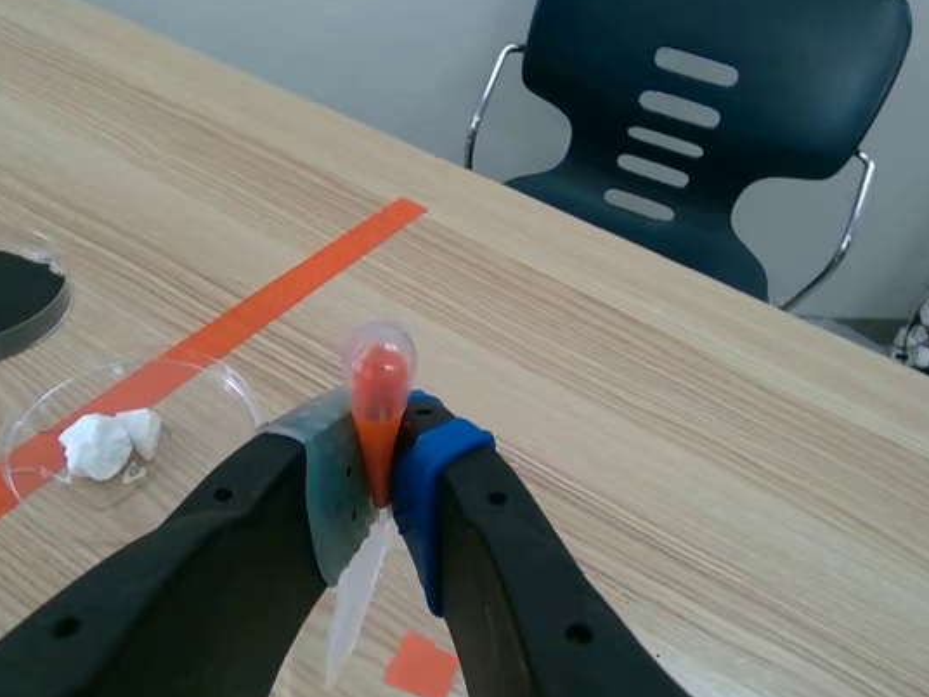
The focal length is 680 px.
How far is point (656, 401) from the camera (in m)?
0.326
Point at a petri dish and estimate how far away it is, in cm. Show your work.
Pixel: (205, 406)
Endpoints: (33, 520), (204, 359)
Size in the image = sqrt((204 - 33)^2 + (520 - 359)^2) = 235 px
Real size: about 9.4 cm
Distance = focal length * real size / size in the image = 680 * 9.4 / 235 = 27.2 cm
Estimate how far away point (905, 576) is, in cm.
27.9
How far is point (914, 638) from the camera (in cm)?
25.9
